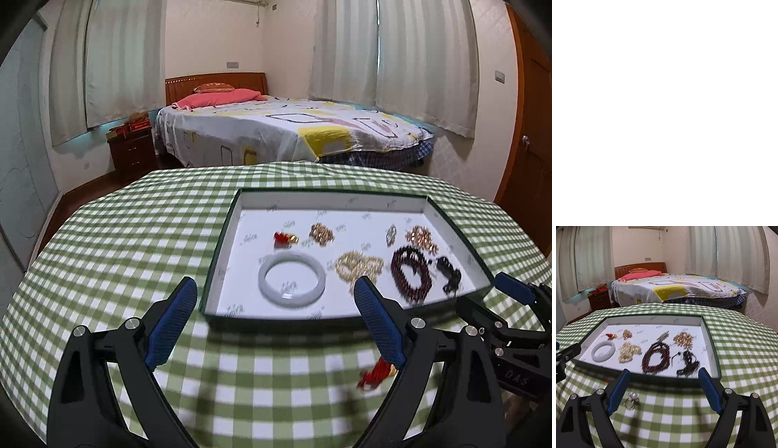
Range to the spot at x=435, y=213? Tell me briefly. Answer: Close to 28.4 cm.
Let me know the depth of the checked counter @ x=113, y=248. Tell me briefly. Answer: Close to 24.6 cm.
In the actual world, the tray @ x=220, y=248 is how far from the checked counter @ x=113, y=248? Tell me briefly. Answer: Somewhere around 18.6 cm.
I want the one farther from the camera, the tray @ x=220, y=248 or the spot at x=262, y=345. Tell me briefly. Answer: It's the tray @ x=220, y=248.
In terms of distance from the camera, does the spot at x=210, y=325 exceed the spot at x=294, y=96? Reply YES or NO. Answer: NO.
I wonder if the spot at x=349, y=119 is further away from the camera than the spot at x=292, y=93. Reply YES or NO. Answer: NO.
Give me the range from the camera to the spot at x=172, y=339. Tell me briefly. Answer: Approximately 7.5 cm.
